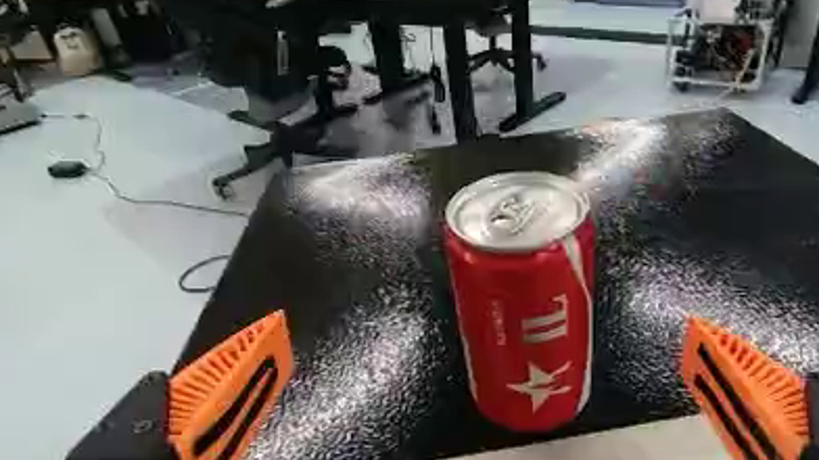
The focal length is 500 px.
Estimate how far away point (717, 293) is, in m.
0.300
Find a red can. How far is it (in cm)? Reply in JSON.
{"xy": [519, 226], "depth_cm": 18.3}
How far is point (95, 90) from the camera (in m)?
4.040
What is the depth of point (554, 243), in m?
0.176
